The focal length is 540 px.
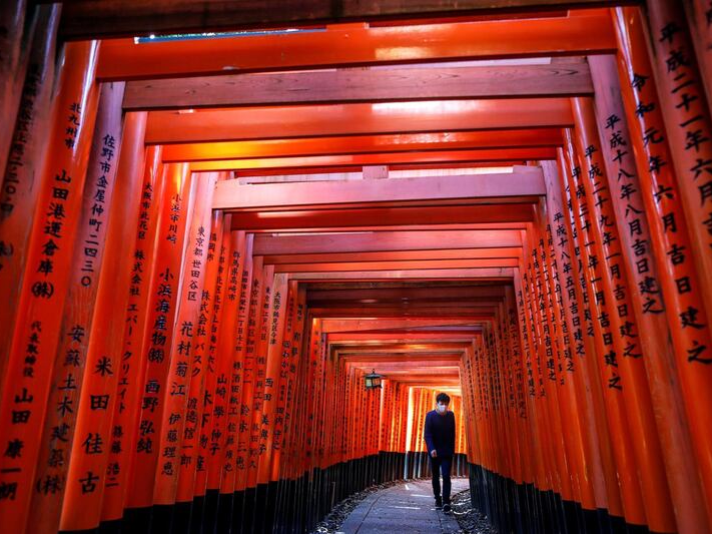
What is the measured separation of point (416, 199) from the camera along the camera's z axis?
4792mm

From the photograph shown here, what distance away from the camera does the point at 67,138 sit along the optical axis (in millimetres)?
2739

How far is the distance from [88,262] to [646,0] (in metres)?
2.99

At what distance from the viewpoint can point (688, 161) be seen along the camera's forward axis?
205cm

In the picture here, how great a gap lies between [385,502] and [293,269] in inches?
270

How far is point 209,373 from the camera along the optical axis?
4.93 metres

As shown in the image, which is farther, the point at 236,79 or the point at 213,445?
the point at 213,445

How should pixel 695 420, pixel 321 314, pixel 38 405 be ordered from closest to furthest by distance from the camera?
pixel 695 420, pixel 38 405, pixel 321 314

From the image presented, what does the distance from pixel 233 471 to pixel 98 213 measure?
3.29 m

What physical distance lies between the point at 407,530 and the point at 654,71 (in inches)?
282

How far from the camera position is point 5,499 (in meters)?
2.32

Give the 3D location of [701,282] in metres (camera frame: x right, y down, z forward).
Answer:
(1.28, 0.06, 2.00)

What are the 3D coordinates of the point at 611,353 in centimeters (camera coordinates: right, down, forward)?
(145, 49, 306)

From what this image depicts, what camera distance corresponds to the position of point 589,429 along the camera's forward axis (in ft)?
12.0

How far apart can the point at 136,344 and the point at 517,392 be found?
488cm

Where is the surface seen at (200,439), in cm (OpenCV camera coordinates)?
(-137, 152, 481)

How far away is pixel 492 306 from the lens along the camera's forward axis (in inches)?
339

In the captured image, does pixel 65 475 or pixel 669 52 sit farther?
pixel 65 475

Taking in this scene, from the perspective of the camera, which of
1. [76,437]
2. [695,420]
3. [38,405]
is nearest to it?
[695,420]

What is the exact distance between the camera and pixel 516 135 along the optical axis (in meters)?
4.17

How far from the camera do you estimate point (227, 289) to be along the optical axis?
5.37 metres

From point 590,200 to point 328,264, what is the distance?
4.12 meters

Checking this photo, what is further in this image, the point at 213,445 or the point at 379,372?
the point at 379,372
